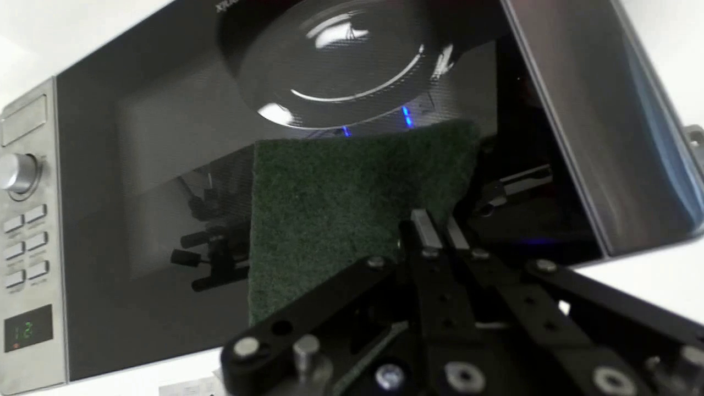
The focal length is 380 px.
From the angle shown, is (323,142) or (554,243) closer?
(554,243)

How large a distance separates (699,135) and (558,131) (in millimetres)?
335

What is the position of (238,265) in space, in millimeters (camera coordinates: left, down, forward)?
(61, 39, 214)

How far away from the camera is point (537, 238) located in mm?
157

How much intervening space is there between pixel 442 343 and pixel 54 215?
1.030ft

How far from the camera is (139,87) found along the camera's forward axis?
0.883 ft

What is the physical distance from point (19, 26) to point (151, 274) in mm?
210

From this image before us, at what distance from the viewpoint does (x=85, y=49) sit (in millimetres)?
301

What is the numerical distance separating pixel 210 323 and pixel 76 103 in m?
0.212

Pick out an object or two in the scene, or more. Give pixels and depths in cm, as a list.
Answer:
- microwave door (160, 165): 25.2 cm
- control strip (33, 225): 29.0 cm
- cloth (324, 220): 19.0 cm

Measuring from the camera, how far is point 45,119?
30.5 centimetres

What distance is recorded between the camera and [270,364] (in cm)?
8.4

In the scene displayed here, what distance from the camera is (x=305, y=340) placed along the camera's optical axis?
0.291 feet

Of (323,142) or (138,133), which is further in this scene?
(138,133)

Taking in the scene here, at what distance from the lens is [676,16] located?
0.388 metres

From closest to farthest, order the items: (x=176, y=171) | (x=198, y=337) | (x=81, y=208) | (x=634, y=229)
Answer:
(x=634, y=229) < (x=198, y=337) < (x=176, y=171) < (x=81, y=208)

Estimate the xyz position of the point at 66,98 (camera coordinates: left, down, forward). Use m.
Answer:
(0.222, -0.078, 0.299)

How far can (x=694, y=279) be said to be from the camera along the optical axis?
0.359m
